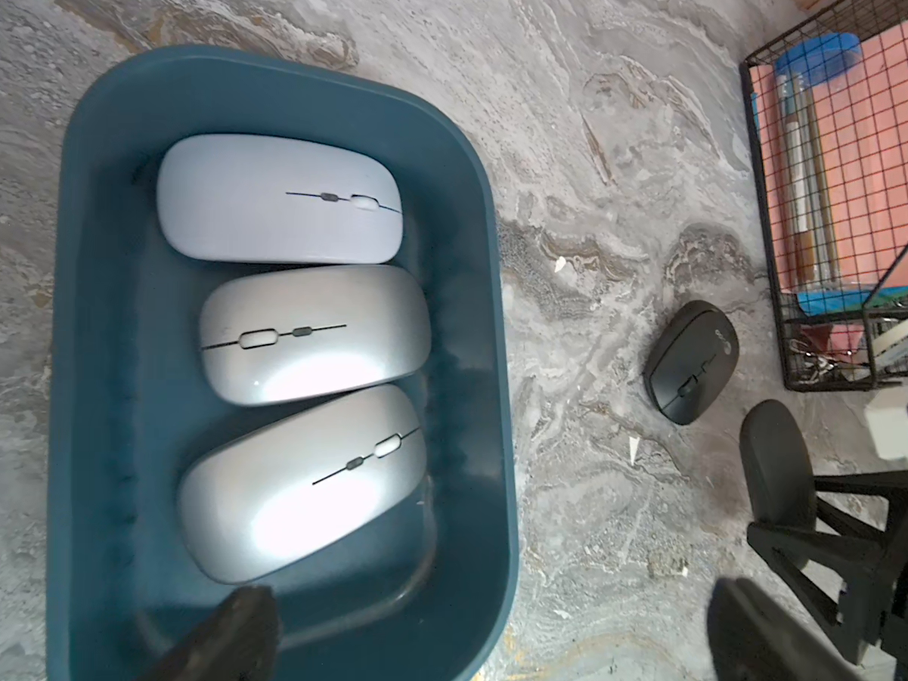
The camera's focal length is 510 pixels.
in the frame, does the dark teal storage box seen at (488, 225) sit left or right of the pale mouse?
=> Right
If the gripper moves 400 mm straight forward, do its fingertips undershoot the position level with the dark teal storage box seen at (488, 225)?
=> No
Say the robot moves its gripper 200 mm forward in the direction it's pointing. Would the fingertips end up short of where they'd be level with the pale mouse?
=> No
